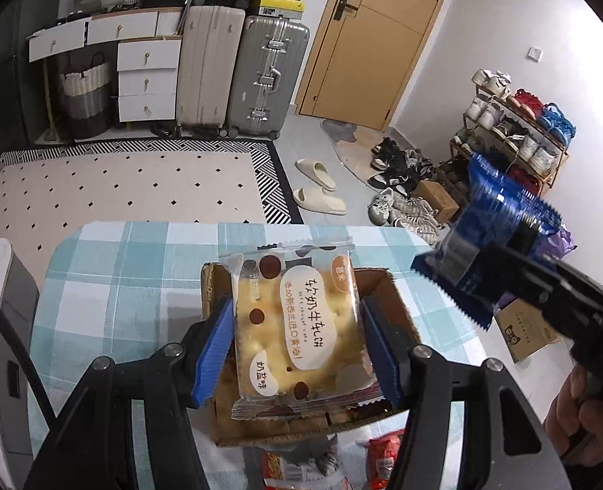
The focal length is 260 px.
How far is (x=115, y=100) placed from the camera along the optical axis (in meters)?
1.120

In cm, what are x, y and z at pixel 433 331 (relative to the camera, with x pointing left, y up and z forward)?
(-21.5, -14.3, 36.2)

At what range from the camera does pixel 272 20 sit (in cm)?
93.1

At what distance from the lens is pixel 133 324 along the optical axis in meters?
0.264

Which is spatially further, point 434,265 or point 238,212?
point 238,212

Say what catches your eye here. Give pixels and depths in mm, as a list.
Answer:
- checked tablecloth [137,259]: 321 mm
- yellow nougat-cracker pack [297,327]: 120 mm
- cardboard box [383,288]: 300 mm

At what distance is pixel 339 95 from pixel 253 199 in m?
1.615

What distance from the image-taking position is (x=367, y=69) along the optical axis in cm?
192.1

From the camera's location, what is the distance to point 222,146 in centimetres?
139.7

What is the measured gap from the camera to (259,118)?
1.428 metres

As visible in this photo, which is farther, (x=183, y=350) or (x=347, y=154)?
(x=347, y=154)

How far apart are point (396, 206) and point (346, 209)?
0.425 metres

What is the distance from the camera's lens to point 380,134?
2.406m

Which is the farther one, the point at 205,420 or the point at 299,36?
the point at 299,36

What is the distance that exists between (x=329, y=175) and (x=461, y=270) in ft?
4.779

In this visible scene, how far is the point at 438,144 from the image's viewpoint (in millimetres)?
2121

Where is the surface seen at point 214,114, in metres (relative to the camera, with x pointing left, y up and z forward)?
(0.532, 0.784, 1.349)

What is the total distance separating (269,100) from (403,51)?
1586 millimetres
